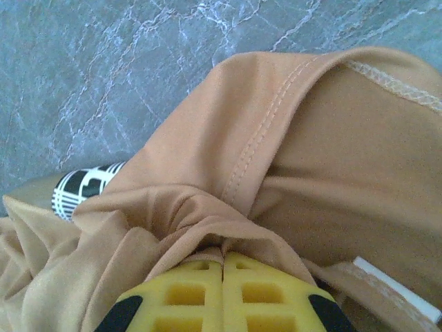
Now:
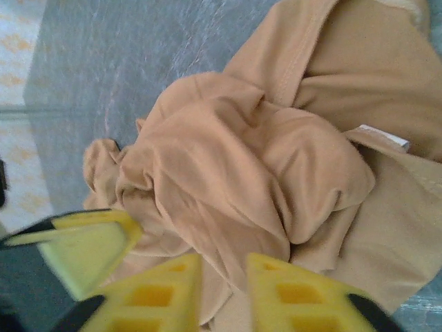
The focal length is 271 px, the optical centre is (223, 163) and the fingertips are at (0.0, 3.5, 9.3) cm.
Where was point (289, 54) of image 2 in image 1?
[242, 138]
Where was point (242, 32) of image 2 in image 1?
[165, 87]
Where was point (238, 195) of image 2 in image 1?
out of view
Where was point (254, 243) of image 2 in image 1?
out of view
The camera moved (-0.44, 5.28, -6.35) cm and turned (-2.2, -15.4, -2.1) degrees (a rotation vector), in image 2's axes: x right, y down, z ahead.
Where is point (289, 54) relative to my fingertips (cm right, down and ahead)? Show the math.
Same point in image 1: (242, 138)
Lens distortion: small
With the camera's turn undone = (242, 138) rotated by (2.2, 15.4, 2.1) degrees = (320, 128)
Disparity in y = 128 − 54 = 74 px
Pixels from centre = 128 − 163 = -35 px
Depth = (focal length × move down − pixels from centre × move ahead) ÷ disparity = (271 × 5.28 − (-35) × (-6.35)) ÷ 74 = (1430.88 − 222.25) ÷ 74 = 1208.63 ÷ 74 = 16.3 cm
Right of the camera = (x − centre x) × depth ÷ focal length = (289 − 223) × 16.3 ÷ 271 = 4.0 cm
Down from the camera = (y − centre y) × depth ÷ focal length = (54 − 163) × 16.3 ÷ 271 = -6.6 cm
Offset = (right, down, depth) − fingertips = (4.0, -6.6, 16.3) − (0.0, 3.5, 9.3) = (4.0, -10.1, 7.0) cm
Would closing now pinch that exact spot? no
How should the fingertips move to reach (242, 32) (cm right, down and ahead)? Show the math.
Same point in image 1: (165, 87)
Lens distortion: small
With the camera's turn undone = (165, 87) rotated by (2.2, 15.4, 2.1) degrees = (241, 76)
Disparity in y = 76 − 32 = 44 px
Pixels from centre = 76 − 163 = -87 px
Depth = (focal length × move down − pixels from centre × move ahead) ÷ disparity = (271 × 5.28 − (-87) × (-6.35)) ÷ 44 = (1430.88 − 552.45) ÷ 44 = 878.43 ÷ 44 = 20.0 cm
Right of the camera = (x − centre x) × depth ÷ focal length = (242 − 223) × 20.0 ÷ 271 = 1.4 cm
Down from the camera = (y − centre y) × depth ÷ focal length = (32 − 163) × 20.0 ÷ 271 = -9.7 cm
Offset = (right, down, depth) − fingertips = (1.4, -9.7, 20.0) − (0.0, 3.5, 9.3) = (1.4, -13.2, 10.7) cm
Would closing now pinch that exact spot? no
